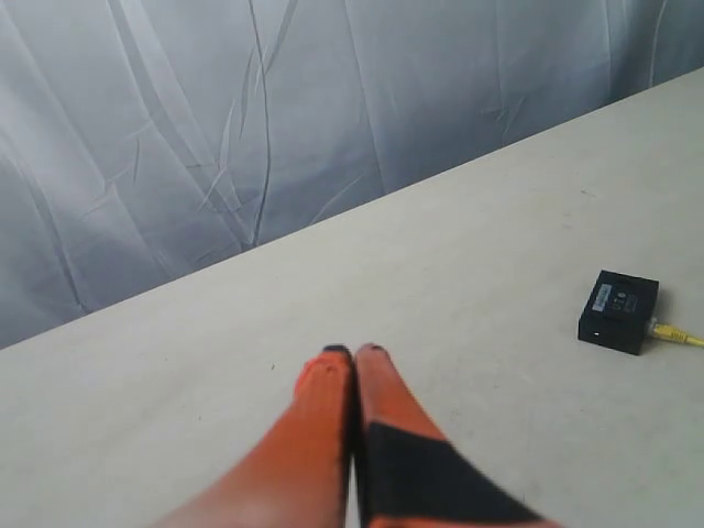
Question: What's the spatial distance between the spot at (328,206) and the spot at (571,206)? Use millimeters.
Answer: 406 millimeters

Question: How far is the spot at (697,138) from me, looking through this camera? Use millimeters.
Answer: 793 millimeters

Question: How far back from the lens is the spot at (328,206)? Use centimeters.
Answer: 95.1 centimeters

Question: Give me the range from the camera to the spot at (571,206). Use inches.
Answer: 28.0 inches

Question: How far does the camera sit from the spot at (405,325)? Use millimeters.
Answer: 587 millimeters

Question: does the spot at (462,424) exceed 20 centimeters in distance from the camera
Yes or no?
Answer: yes

